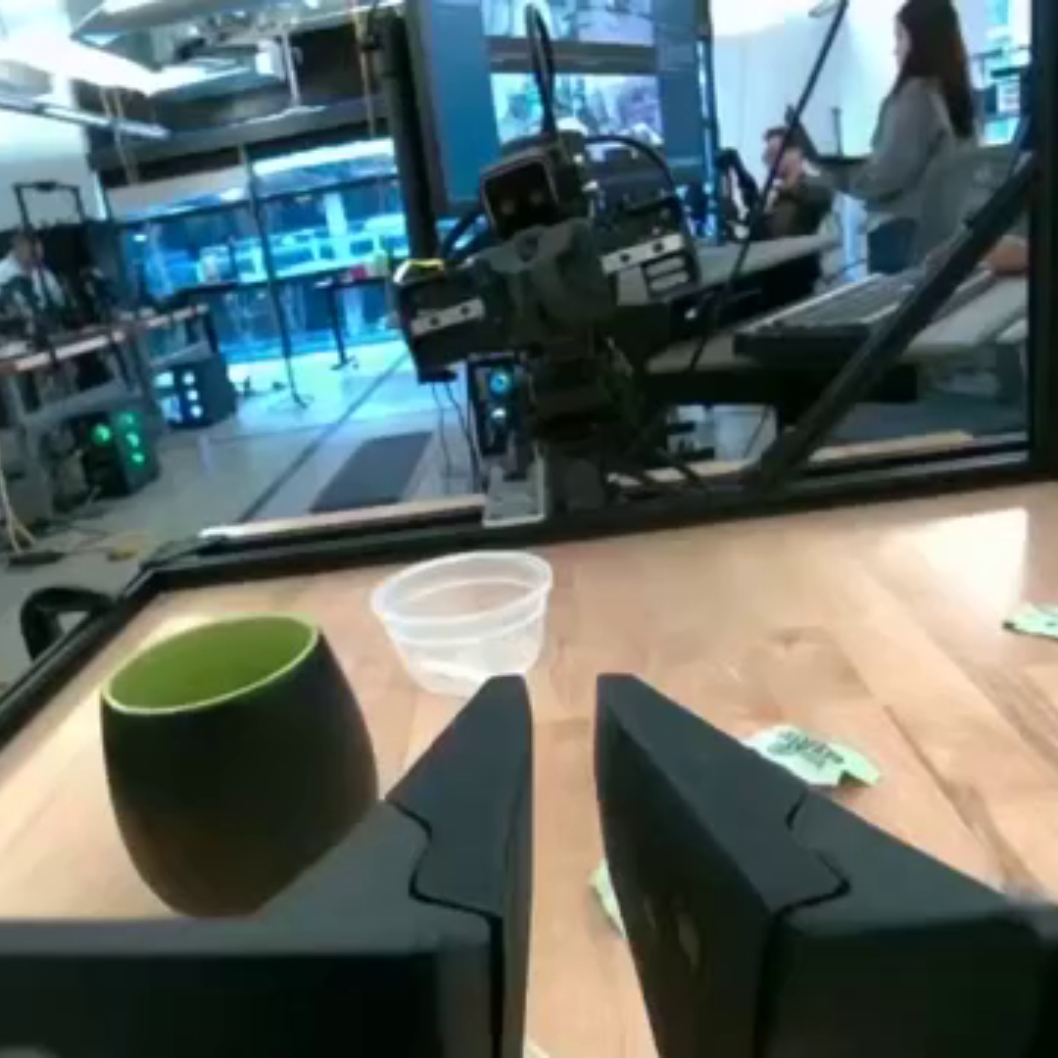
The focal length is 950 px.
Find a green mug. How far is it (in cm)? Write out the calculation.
Position in the image: (236, 739)
Endpoints: (114, 805), (363, 722)
Size in pixels = √((363 − 114)² + (805 − 722)²) = 262 px
Actual size ≈ 9.5 cm
Distance from the camera = focal length × actual size ÷ size in pixels = 950 × 9.5 ÷ 262 = 34.4 cm
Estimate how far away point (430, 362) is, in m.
0.601
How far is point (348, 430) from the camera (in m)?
5.800
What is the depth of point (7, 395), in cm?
486.7
